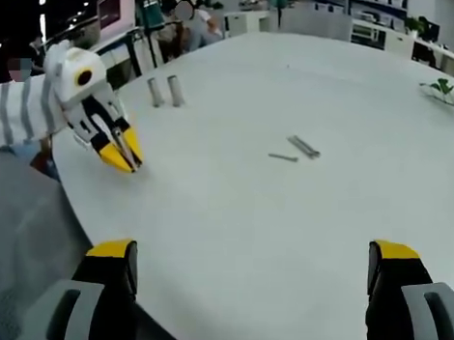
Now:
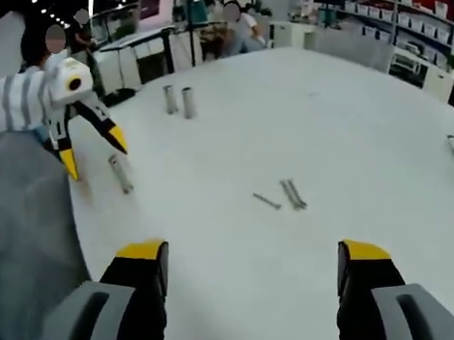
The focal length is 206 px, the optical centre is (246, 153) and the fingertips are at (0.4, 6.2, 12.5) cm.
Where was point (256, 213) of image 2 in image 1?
[277, 169]
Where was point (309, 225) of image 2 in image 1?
[327, 171]
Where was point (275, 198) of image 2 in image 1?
[290, 152]
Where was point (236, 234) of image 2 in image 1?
[266, 191]
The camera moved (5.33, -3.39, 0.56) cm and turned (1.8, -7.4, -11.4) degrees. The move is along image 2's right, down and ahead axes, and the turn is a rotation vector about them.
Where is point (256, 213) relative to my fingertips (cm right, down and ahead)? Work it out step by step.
Same point in image 1: (277, 169)
Lens distortion: small
With the camera's turn undone = (277, 169) rotated by (-1.8, 7.4, 11.4) degrees = (300, 185)
Parallax in x = 300 - 256 = 44 px
Pixels from centre = 300 - 246 = 54 px
Depth = (focal length * move right - pixels from centre * move ahead) / parallax = (206 * 5.33 - 54 * 0.56) / 44 = (1097.98 - 30.24) / 44 = 1067.74 / 44 = 24.3 cm
Right of the camera = (x - centre x) * depth / focal length = (256 - 246) * 24.3 / 206 = 1.2 cm
Down from the camera = (y - centre y) * depth / focal length = (213 - 153) * 24.3 / 206 = 7.1 cm
From the fingertips = (right, down, depth) - fingertips = (1.2, 7.1, 24.3) - (0.4, 6.2, 12.5) = (0.8, 0.9, 11.8) cm
Between the fingers? no
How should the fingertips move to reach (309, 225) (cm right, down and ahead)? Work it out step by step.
Same point in image 1: (327, 171)
Lens distortion: small
With the camera's turn undone = (327, 171) rotated by (-1.8, 7.4, 11.4) degrees = (354, 198)
Parallax in x = 354 - 309 = 45 px
Pixels from centre = 354 - 246 = 108 px
Depth = (focal length * move right - pixels from centre * move ahead) / parallax = (206 * 5.33 - 108 * 0.56) / 45 = (1097.98 - 60.48) / 45 = 1037.5 / 45 = 23.1 cm
Right of the camera ≈ 7.6 cm
Down from the camera ≈ 8.7 cm
From the fingertips = (right, down, depth) - fingertips = (7.6, 8.7, 23.1) - (0.4, 6.2, 12.5) = (7.2, 2.5, 10.6) cm
Between the fingers? no
